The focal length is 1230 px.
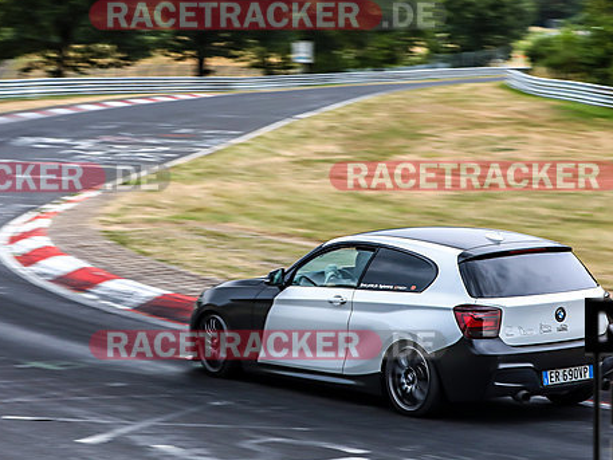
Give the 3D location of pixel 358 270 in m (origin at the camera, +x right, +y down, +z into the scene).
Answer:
(0.43, 0.33, 10.18)

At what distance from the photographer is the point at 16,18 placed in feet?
201

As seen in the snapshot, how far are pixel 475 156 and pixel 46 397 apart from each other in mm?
20236

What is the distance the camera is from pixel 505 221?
65.2 ft

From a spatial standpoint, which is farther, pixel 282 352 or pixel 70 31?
pixel 70 31

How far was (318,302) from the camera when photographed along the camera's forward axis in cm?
1027

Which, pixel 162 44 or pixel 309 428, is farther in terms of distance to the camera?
pixel 162 44

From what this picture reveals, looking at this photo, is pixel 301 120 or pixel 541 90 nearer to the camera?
pixel 301 120

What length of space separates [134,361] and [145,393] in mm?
1312

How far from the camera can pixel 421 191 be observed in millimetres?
23527

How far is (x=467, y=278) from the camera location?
30.9 feet

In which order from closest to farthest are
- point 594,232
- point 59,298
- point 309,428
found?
point 309,428, point 59,298, point 594,232

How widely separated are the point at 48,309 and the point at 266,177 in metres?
12.0

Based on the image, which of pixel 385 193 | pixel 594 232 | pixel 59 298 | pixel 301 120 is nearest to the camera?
pixel 59 298

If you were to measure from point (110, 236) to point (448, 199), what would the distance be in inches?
274

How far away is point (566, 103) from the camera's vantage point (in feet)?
138

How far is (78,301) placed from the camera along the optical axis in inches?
554

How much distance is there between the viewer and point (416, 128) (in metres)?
35.2

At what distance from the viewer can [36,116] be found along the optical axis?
36424mm

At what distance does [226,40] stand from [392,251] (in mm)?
62670

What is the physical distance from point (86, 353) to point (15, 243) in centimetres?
663

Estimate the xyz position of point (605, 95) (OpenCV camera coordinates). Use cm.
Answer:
(974, -437, 4055)

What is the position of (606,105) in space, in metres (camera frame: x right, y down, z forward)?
(9.73, -4.05, 40.33)
